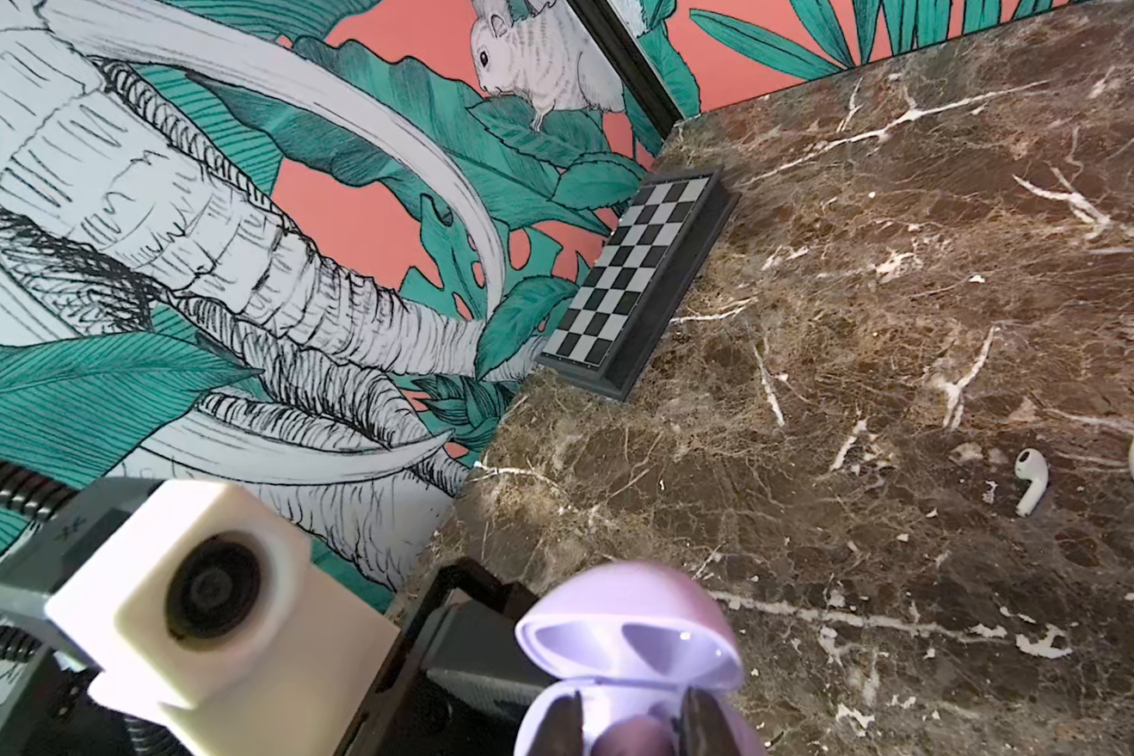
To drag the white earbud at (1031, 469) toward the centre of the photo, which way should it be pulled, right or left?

left

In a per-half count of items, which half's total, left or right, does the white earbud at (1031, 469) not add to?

left

